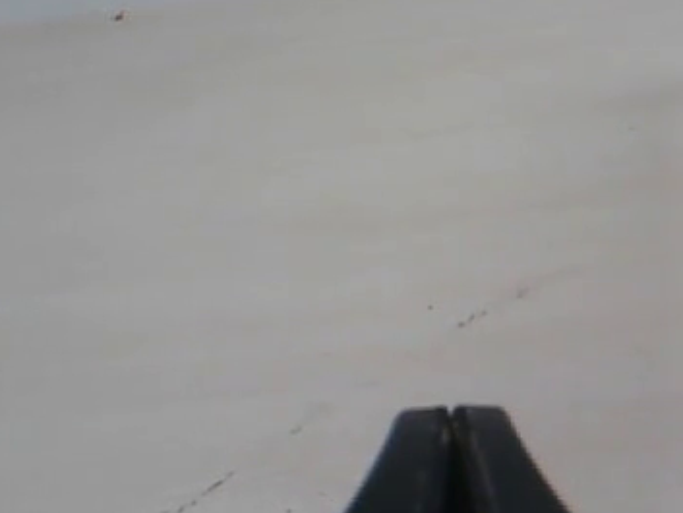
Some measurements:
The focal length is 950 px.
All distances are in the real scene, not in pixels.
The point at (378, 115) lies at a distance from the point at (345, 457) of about 0.210m.
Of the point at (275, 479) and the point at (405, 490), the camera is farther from the point at (275, 479).
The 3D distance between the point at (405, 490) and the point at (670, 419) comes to 0.220m.
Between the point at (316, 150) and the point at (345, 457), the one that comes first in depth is the point at (345, 457).
